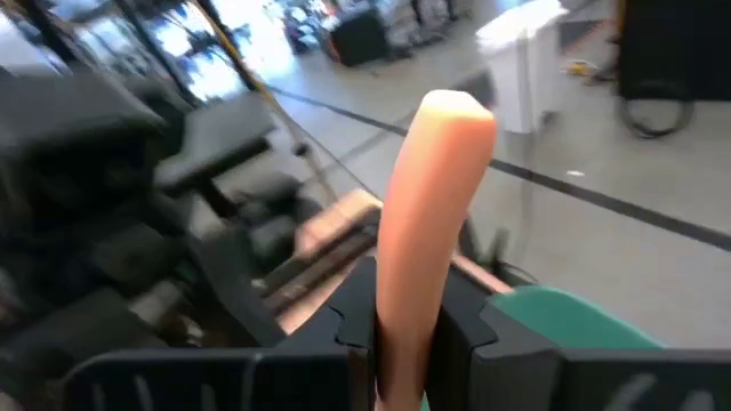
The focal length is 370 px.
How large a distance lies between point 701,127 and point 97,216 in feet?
7.581

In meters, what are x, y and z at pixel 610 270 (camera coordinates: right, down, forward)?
(0.905, 0.225, 1.338)

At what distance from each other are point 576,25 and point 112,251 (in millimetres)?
3754

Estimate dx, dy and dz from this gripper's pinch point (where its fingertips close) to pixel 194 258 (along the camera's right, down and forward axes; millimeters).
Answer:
(-76, 1, 36)

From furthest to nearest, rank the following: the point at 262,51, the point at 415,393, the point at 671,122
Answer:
1. the point at 262,51
2. the point at 671,122
3. the point at 415,393

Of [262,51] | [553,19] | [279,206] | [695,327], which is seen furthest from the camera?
[262,51]

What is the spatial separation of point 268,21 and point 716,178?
16.517ft

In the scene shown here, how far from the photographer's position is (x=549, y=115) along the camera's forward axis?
7.359 feet

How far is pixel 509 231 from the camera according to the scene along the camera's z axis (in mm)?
1671

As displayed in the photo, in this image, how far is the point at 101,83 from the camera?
5.15 inches

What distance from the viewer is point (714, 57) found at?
5.473 feet

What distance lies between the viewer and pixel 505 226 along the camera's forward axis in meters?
1.708

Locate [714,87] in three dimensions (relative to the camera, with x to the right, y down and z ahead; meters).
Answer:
(1.665, -0.572, 1.738)

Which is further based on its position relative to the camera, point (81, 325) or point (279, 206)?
point (279, 206)

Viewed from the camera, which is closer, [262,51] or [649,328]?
[649,328]

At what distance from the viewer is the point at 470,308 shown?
0.240 feet

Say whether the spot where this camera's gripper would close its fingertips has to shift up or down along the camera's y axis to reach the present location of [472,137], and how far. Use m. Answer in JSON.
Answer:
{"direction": "up", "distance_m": 0.030}

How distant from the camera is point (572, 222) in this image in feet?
5.157

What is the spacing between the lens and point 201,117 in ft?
4.161

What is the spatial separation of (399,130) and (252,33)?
322.1 cm

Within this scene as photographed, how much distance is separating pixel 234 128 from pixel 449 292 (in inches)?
39.89

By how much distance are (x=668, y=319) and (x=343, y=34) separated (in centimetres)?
427.4

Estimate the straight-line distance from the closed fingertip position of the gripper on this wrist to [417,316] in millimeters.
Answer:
37

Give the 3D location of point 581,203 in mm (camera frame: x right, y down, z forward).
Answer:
(972, -20, 1628)

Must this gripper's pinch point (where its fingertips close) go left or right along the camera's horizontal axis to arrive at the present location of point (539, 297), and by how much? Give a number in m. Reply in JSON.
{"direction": "right", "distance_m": 0.139}

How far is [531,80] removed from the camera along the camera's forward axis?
6.621 feet

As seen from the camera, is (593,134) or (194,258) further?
(593,134)
